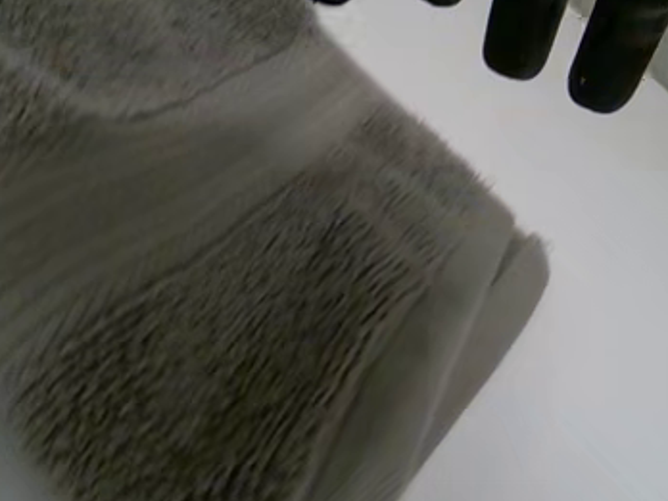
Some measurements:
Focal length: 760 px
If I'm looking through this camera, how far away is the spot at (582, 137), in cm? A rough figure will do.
42 centimetres

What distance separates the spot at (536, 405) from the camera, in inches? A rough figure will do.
9 inches

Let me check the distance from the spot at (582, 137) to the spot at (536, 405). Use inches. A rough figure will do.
9 inches

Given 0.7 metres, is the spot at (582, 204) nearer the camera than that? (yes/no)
yes

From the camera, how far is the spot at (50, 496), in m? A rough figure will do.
0.14 metres

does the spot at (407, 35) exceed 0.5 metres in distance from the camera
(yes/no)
no

